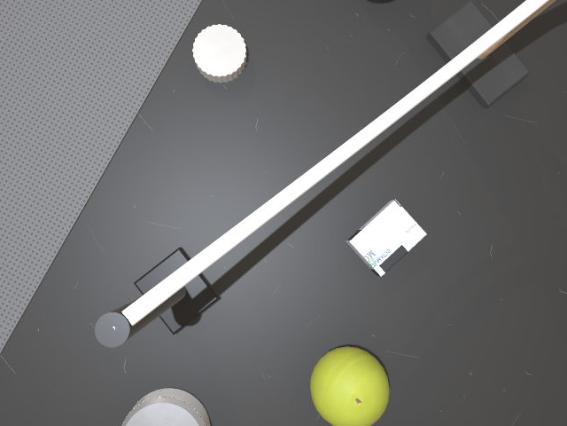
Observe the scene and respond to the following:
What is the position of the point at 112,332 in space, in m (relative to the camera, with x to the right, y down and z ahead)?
(-0.097, 0.068, 0.254)

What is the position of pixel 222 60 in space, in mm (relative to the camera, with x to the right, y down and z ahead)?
(-63, -157, 466)

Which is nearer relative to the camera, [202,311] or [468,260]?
[202,311]

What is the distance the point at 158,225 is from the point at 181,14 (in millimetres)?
817

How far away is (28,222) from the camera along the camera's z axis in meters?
1.053

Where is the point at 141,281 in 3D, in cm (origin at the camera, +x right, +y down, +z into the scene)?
(-14.3, 6.9, 45.1)

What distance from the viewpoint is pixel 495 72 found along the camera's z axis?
48.5 centimetres

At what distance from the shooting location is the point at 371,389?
1.331ft

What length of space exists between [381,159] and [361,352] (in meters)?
0.201

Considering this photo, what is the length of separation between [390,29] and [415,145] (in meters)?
0.130

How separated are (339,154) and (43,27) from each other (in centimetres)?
106.8

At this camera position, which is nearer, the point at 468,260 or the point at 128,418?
the point at 128,418

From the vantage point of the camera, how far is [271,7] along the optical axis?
0.491 meters

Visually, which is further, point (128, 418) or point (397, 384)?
point (397, 384)

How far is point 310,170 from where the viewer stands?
1.029 feet

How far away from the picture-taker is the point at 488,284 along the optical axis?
48.5cm

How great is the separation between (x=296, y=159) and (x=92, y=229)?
226 mm

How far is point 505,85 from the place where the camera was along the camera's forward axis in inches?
19.07

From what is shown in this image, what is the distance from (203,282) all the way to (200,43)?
0.806 ft

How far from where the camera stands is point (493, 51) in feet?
1.595

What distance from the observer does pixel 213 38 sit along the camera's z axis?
1.530 ft
